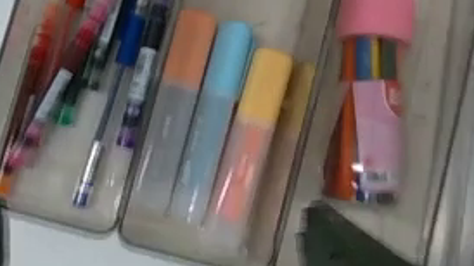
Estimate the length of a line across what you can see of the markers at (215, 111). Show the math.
True span: about 11.7 cm
Opposite edges: (186, 219), (240, 21)
Apparent span = sqrt((240 - 186)^2 + (219 - 21)^2) = 205 px
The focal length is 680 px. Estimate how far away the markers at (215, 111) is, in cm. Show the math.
Depth = focal length * true span / apparent span = 680 * 11.7 / 205 = 38.8 cm
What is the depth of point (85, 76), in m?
0.384
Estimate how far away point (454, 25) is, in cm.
42.1
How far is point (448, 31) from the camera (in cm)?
42.1
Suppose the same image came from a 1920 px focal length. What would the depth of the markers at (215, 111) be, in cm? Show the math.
Depth = focal length * true span / apparent span = 1920 * 11.7 / 205 = 109.6 cm
